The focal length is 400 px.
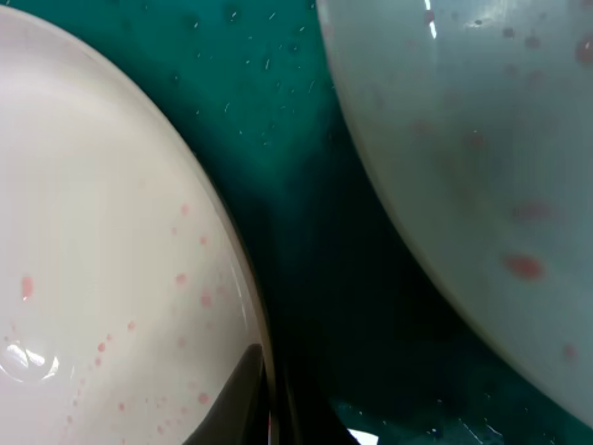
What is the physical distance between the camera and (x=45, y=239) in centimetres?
12.0

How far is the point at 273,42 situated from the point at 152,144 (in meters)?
0.04

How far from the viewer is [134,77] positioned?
10.3 cm

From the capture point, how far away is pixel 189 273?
10.6 centimetres

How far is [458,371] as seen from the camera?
0.303ft

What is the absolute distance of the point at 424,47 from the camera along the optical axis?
0.07m

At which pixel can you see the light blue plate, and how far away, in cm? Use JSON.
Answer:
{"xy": [498, 161], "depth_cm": 7.6}

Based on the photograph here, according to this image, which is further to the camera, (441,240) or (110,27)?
(110,27)

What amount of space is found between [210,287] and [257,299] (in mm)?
14

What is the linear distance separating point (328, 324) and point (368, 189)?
34mm

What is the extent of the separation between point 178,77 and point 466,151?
0.07 metres

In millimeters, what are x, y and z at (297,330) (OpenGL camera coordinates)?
(0, -27, -100)

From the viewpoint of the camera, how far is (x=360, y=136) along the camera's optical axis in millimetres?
87

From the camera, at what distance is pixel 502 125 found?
74mm

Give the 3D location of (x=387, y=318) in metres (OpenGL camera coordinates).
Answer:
(0.021, -0.022, -0.095)

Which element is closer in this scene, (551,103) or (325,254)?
(551,103)

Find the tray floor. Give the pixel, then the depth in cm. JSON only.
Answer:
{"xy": [300, 147], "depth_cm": 9.5}

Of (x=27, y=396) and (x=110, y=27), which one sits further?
(x=27, y=396)

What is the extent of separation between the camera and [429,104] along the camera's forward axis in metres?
0.08
